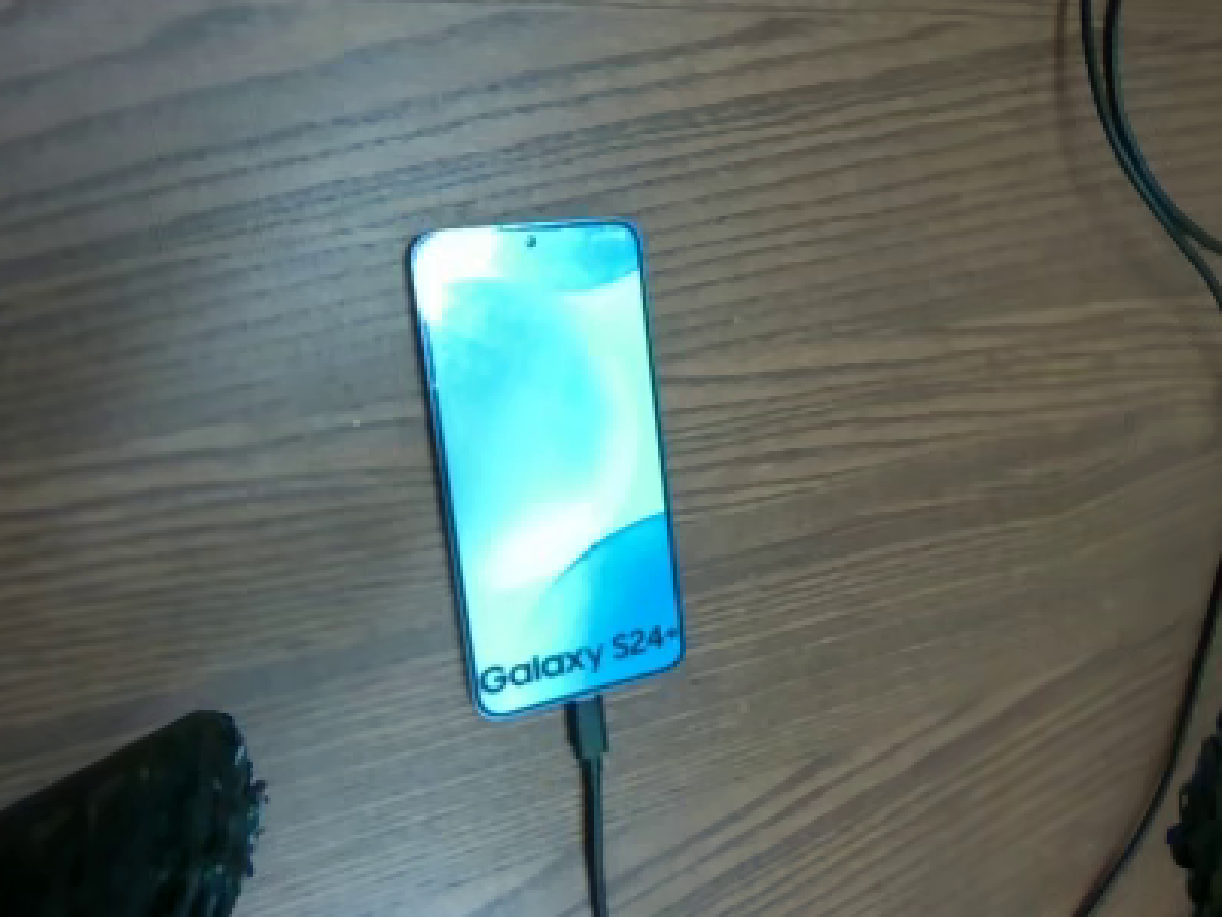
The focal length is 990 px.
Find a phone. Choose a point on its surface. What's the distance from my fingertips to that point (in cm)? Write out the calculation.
Where the fingertips would meet: pixel (726, 770), depth ~ 9.5 cm
Phone: pixel (528, 290), depth ~ 31.6 cm
Forward = object depth - fingertip depth = 31.6 - 9.5 = 22.1 cm
Right of the fingertips ~ -6.5 cm
Down from the fingertips ~ -7.5 cm
Distance = sqrt(forward**2 + right**2 + down**2) = sqrt(22.1**2 + (-6.5)**2 + (-7.5)**2) = 24.2 cm
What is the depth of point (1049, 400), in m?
0.437
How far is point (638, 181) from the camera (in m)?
0.340
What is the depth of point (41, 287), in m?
0.263
